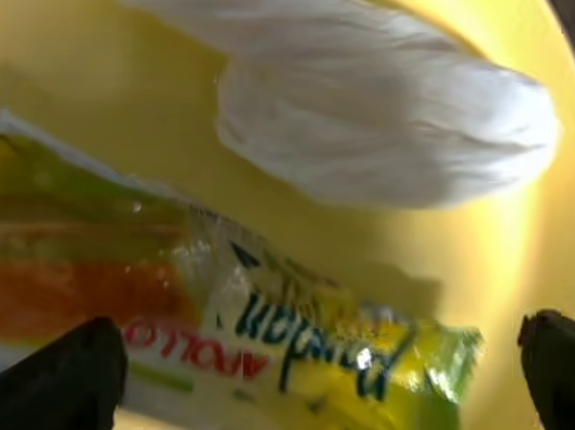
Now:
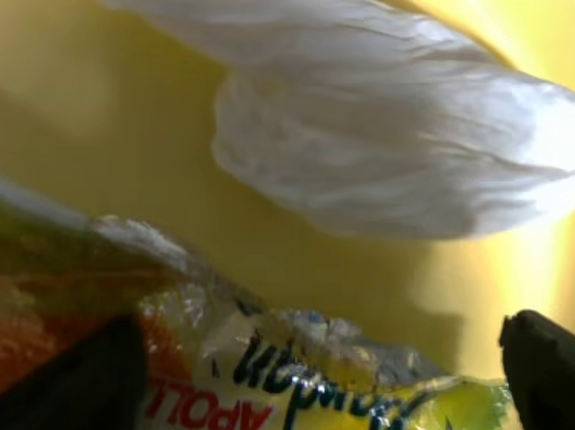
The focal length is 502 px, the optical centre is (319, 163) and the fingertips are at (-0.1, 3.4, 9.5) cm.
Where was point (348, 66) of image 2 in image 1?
[332, 55]
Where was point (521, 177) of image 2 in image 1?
[486, 152]
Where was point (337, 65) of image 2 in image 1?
[323, 53]
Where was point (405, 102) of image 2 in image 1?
[382, 86]
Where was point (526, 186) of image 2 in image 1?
[490, 160]
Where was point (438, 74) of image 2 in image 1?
[410, 62]
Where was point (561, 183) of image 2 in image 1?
[522, 157]
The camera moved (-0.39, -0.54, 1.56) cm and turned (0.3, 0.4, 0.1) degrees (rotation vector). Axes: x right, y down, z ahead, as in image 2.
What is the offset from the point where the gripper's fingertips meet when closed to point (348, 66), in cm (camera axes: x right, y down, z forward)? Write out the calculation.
Same point in image 1: (332, 55)
Lens distortion: small
Corrected for the turn = (332, 55) rotated by (-0.3, -0.4, -0.1) degrees = (328, 58)
Disparity in x = 328 - 348 = -20 px
Pixels from centre = 328 - 319 = 9 px
Depth = (focal length · move right - pixels from centre · move ahead) / disparity = (502 · (-0.39) - 9 · 1.56) / (-20) = (-195.78 - 14.04) / (-20) = -209.82 / (-20) = 10.5 cm
Right of the camera = (x - centre x) · depth / focal length = (348 - 319) · 10.5 / 502 = 0.6 cm
Down from the camera = (y - centre y) · depth / focal length = (66 - 163) · 10.5 / 502 = -2.0 cm
From the fingertips = (right, down, depth) - fingertips = (0.6, -2.0, 10.5) - (-0.1, 3.4, 9.5) = (0.7, -5.4, 1.0) cm
Would closing now pinch that exact spot? no
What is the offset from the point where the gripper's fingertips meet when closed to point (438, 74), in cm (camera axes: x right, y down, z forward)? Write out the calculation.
Same point in image 1: (410, 62)
Lens distortion: small
Corrected for the turn = (410, 62) rotated by (-0.3, -0.4, -0.1) degrees = (406, 65)
Disparity in x = 406 - 438 = -32 px
Pixels from centre = 406 - 319 = 87 px
Depth = (focal length · move right - pixels from centre · move ahead) / disparity = (502 · (-0.39) - 87 · 1.56) / (-32) = (-195.78 - 135.72) / (-32) = -331.5 / (-32) = 10.4 cm
Right of the camera = (x - centre x) · depth / focal length = (438 - 319) · 10.4 / 502 = 2.5 cm
Down from the camera = (y - centre y) · depth / focal length = (74 - 163) · 10.4 / 502 = -1.8 cm
From the fingertips = (right, down, depth) - fingertips = (2.5, -1.8, 10.4) - (-0.1, 3.4, 9.5) = (2.6, -5.2, 0.9) cm
Would closing now pinch that exact spot? no
